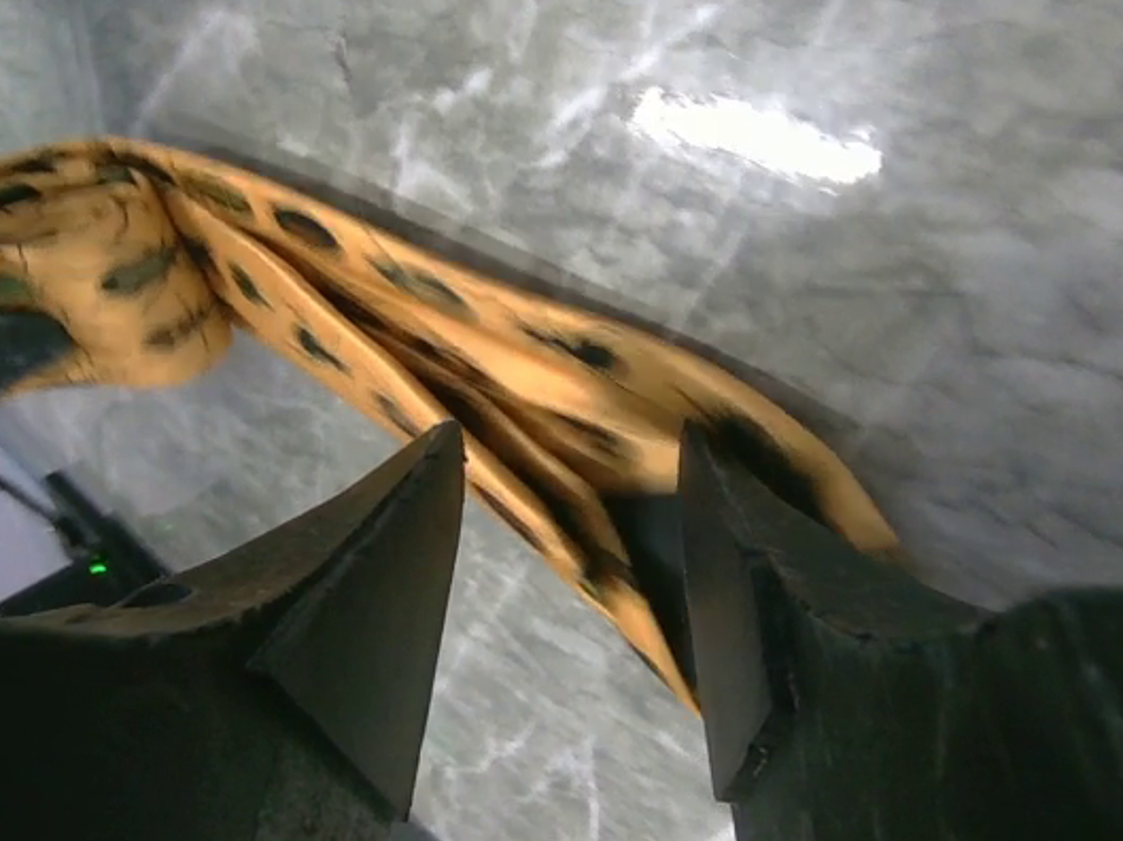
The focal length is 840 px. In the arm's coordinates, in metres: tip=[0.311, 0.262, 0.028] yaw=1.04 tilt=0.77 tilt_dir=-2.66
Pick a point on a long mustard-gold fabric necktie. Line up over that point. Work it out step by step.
Long mustard-gold fabric necktie: at (153, 249)
Spot straight below the gripper: (601, 422)
Offset right in the image ~ -0.147 m
Offset up in the image ~ 0.003 m
Image right, in the arm's axes = (cos(yaw), sin(yaw)) = (cos(1.04), sin(1.04)) = (0.506, 0.862)
Image up, in the arm's axes = (-sin(yaw), cos(yaw)) = (-0.862, 0.506)
Move = offset right * image right + offset up * image up = -0.147 * (0.506, 0.862) + 0.003 * (-0.862, 0.506) = (-0.077, -0.125) m
New position = tip + move = (0.311, 0.262) + (-0.077, -0.125) = (0.234, 0.137) m
Length of the move = sqrt((-0.077)**2 + (-0.125)**2) = 0.147 m
Lined up to begin with (within 0.02 m)? 0.147 >= 0.02, so no
